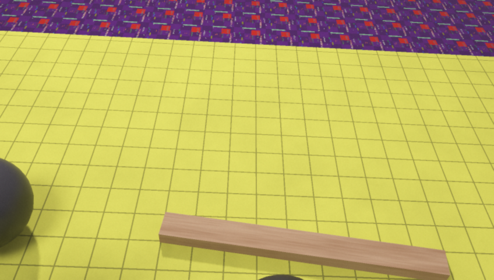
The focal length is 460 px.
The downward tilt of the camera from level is 45°.
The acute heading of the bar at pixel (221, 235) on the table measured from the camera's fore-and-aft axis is 86°.
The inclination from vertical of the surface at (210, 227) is 90°.
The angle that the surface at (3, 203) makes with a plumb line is 29°.
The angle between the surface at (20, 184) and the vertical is 27°.
